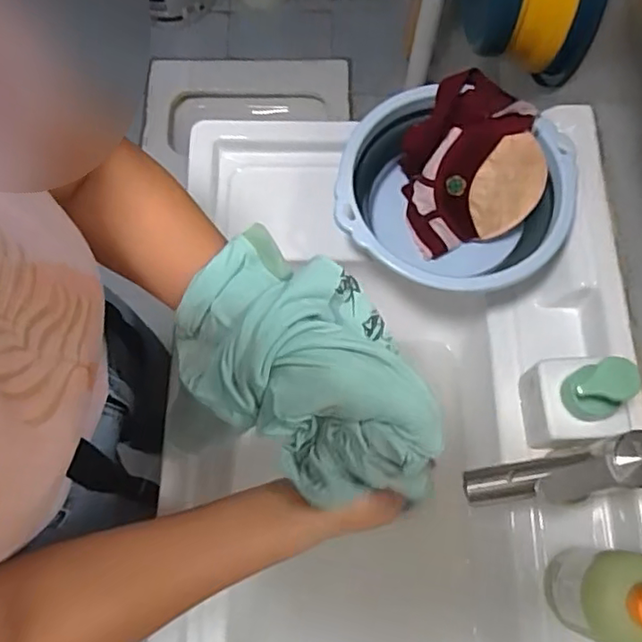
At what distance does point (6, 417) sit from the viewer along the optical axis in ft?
0.94

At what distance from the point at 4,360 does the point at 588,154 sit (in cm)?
62.3

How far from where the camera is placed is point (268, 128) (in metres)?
0.69

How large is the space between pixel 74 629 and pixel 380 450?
0.20 metres

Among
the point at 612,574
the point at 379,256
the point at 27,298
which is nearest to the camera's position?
the point at 27,298

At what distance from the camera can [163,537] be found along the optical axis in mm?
386

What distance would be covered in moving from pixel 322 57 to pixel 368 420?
1598 millimetres

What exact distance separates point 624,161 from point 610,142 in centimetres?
3.4

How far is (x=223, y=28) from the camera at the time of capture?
173.8 cm

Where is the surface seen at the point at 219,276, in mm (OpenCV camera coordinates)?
(-65, -28, 382)

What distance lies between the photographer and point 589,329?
0.65 m

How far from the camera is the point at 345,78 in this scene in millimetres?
1680

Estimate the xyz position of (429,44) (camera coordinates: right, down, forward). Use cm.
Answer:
(26.7, -68.1, 146.9)

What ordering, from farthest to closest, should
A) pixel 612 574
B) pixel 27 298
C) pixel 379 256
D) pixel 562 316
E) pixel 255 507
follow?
pixel 562 316 > pixel 379 256 > pixel 612 574 > pixel 255 507 > pixel 27 298

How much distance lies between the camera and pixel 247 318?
1.208 ft

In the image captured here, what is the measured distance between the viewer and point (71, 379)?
1.047 feet

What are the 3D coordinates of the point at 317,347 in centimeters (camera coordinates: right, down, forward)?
(-0.2, 1.6, 36.5)

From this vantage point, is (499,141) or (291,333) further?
(499,141)

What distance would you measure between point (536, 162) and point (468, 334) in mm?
214

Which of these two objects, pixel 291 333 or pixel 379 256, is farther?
pixel 379 256

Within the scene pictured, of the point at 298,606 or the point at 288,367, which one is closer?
the point at 288,367

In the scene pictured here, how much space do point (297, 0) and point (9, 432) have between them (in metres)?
1.81

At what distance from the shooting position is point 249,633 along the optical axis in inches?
26.28
